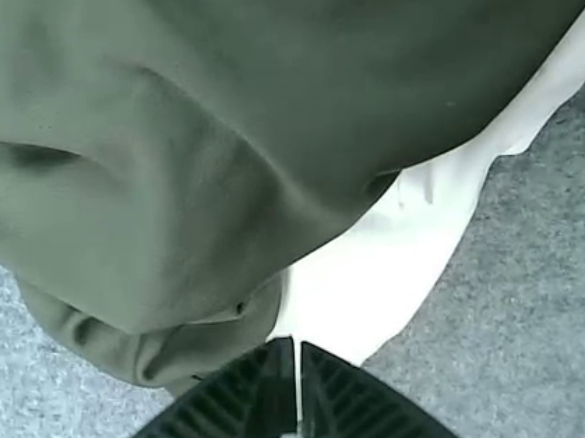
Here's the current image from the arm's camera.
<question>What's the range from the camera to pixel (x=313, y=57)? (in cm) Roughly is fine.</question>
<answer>16 cm</answer>
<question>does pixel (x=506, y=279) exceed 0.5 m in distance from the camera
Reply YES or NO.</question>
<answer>NO</answer>
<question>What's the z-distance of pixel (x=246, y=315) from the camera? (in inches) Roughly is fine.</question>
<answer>7 in</answer>
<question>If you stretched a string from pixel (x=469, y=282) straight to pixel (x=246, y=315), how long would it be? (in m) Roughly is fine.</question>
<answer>0.08 m</answer>
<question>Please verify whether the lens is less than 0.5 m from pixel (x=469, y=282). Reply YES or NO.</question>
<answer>YES</answer>
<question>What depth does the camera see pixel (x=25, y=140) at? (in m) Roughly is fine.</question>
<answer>0.17 m</answer>
